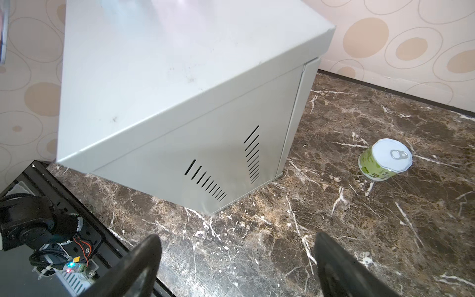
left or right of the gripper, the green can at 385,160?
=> right
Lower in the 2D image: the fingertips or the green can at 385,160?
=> the fingertips
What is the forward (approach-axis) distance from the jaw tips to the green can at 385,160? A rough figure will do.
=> about 10 in
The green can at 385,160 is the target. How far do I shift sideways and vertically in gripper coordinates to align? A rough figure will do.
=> right by 13 in, down by 4 in
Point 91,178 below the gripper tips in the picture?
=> no
